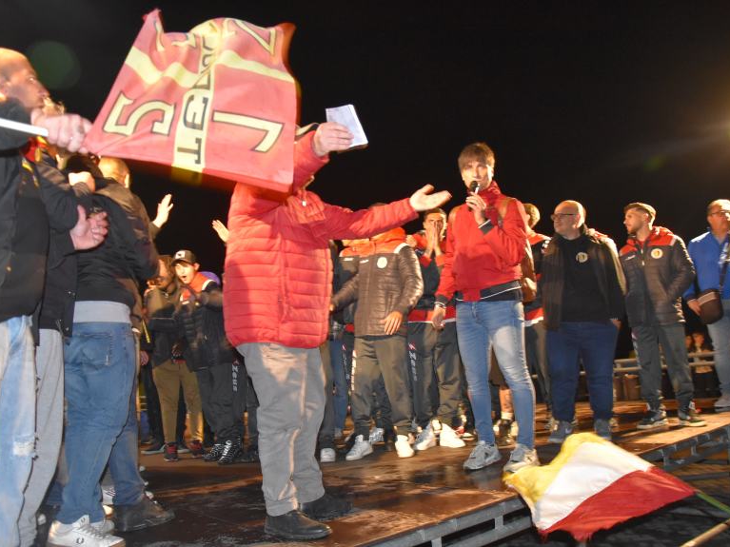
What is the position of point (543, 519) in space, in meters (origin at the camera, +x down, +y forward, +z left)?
(1.02, 2.69, -0.74)

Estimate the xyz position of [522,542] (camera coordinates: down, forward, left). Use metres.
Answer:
(2.13, 5.15, -1.24)

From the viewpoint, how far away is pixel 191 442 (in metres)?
7.62

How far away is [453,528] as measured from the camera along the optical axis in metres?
3.35

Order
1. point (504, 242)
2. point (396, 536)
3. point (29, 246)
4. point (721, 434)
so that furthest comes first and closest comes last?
point (721, 434) → point (504, 242) → point (396, 536) → point (29, 246)

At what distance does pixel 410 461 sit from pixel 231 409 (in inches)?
89.3

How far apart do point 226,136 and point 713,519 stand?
5100 millimetres

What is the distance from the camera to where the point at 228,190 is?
402 centimetres

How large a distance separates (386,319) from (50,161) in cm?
348

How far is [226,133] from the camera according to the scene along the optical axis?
2.73m

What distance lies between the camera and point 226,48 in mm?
2945

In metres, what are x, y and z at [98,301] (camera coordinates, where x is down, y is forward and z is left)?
(0.15, 3.52, 1.46)

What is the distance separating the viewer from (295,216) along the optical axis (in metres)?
3.51

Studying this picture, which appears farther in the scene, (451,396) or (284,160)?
(451,396)

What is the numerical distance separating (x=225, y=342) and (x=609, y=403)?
12.8 ft

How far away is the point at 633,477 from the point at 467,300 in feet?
7.57

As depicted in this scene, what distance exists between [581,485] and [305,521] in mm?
1319

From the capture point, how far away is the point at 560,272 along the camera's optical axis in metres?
6.09

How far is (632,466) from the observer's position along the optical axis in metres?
2.69

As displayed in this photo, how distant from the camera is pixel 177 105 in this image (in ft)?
8.90

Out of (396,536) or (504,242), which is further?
(504,242)

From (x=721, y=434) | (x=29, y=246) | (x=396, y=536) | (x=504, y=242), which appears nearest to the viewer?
(x=29, y=246)

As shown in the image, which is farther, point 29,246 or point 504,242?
point 504,242
